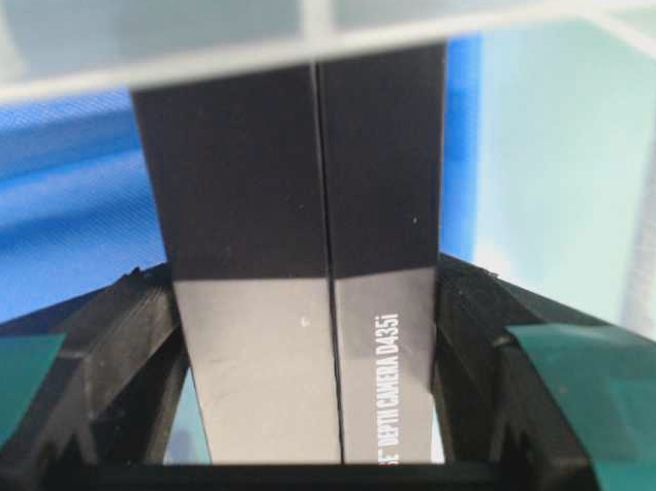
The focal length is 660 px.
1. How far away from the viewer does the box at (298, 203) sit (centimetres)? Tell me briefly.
The box at (298, 203) sits 11.6 centimetres from the camera.
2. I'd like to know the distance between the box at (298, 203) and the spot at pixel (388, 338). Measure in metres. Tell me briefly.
distance from the box at (298, 203) to the spot at pixel (388, 338) is roughly 0.036 metres
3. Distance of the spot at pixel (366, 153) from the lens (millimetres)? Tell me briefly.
Along the camera's viewing axis, the spot at pixel (366, 153) is 112 millimetres out.
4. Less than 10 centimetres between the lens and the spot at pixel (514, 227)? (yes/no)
no
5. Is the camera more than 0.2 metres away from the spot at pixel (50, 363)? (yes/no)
no
